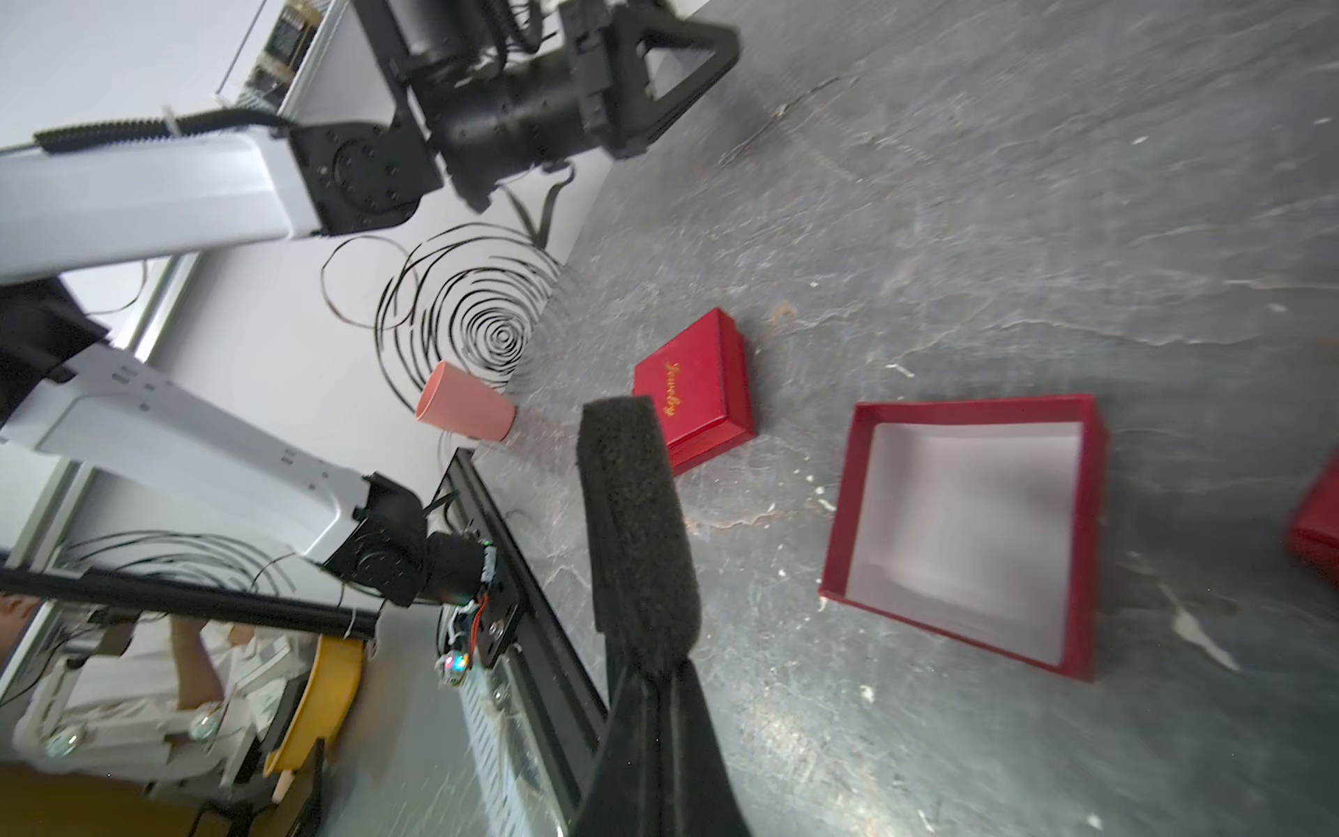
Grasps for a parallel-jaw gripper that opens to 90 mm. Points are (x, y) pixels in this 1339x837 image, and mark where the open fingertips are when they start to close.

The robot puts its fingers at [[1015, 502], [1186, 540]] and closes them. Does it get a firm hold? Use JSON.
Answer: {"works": true}

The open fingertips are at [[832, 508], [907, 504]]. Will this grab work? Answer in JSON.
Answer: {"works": true}

